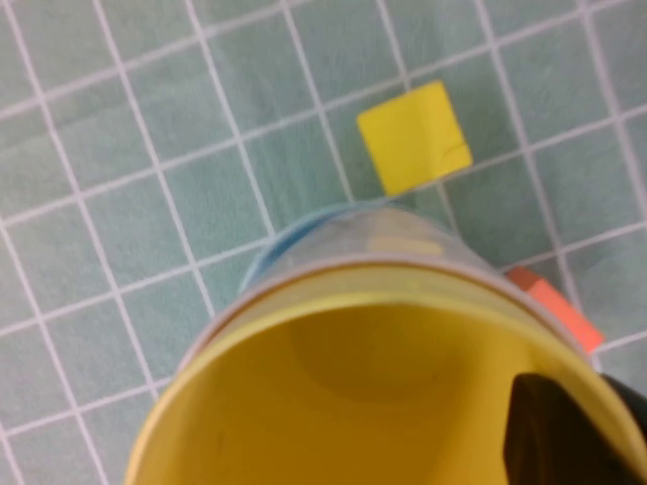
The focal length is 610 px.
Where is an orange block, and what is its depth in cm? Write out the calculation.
Position in the image: (584, 332)
Opposite edges: (514, 267), (598, 345)
Size in pixels = sqrt((598 - 514)^2 + (345 - 267)^2) = 115 px
Physical size ≈ 5.0 cm
Depth = focal length * physical size / size in pixels = 610 * 5.0 / 115 = 26.5 cm
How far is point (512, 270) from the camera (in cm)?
28.6
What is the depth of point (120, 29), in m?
0.292
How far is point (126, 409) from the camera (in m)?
0.315
